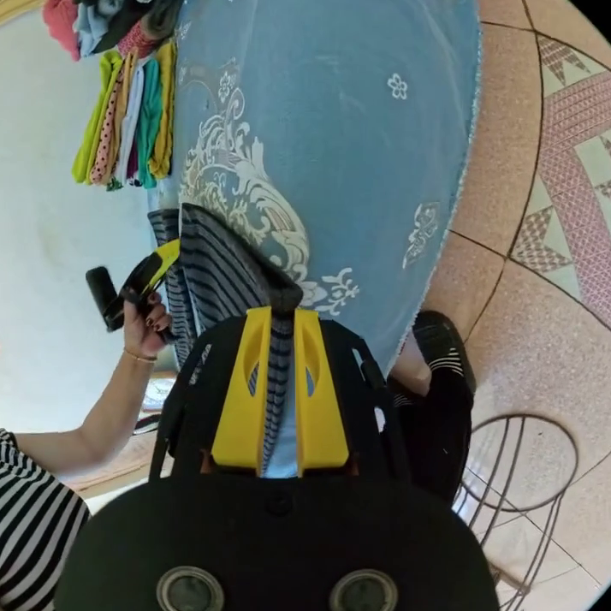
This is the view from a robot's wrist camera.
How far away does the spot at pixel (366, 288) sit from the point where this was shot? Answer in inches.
8.8

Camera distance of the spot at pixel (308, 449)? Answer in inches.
2.4

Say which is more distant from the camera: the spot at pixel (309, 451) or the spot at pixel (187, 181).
spot at pixel (187, 181)

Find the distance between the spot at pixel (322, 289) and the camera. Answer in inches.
7.9

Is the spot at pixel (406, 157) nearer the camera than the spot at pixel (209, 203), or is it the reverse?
spot at pixel (406, 157)

